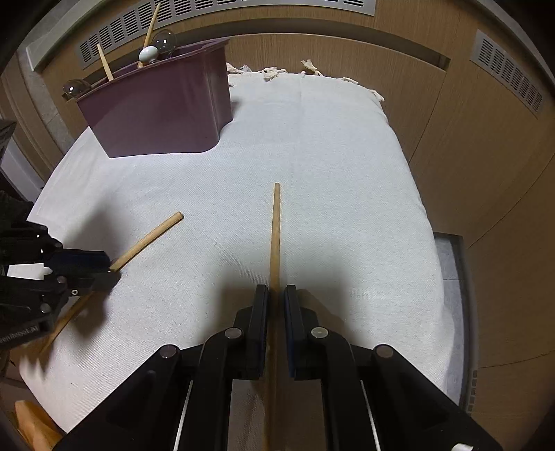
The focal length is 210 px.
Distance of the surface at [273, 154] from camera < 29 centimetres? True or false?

true

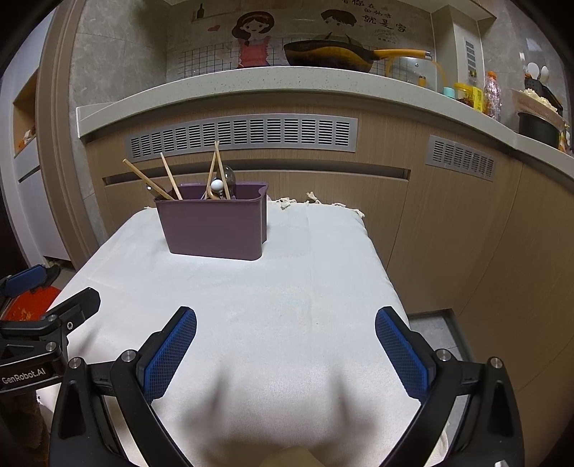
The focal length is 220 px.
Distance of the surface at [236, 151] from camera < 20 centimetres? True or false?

false

